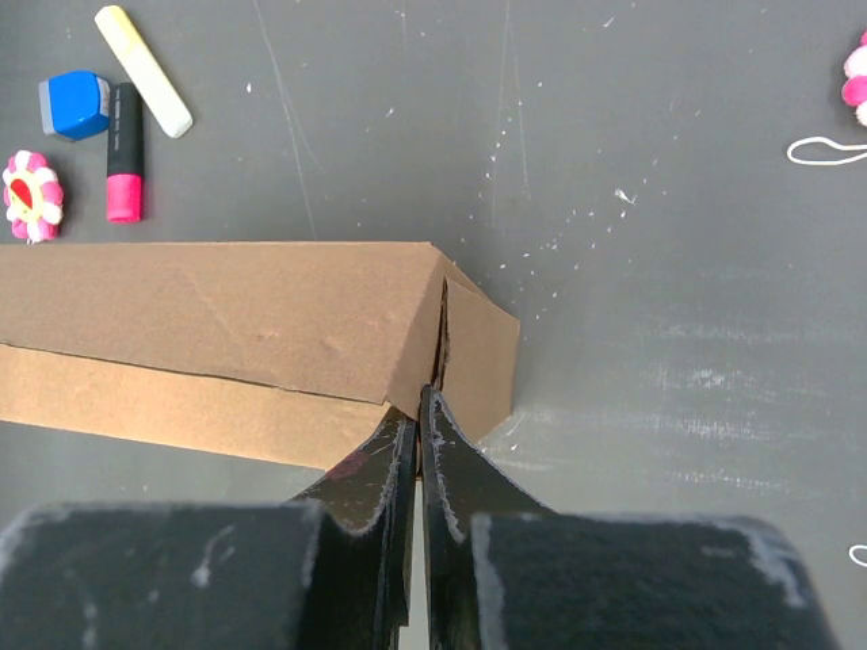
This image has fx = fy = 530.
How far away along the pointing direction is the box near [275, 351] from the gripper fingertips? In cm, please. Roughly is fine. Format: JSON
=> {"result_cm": 1}
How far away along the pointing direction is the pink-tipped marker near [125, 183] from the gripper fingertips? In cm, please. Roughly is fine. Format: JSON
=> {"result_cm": 25}
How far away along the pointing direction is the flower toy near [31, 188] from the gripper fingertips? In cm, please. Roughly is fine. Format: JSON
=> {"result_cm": 27}
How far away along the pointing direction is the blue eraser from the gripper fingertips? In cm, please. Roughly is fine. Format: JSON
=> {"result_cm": 31}
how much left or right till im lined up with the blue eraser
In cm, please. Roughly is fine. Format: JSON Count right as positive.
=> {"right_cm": -27}
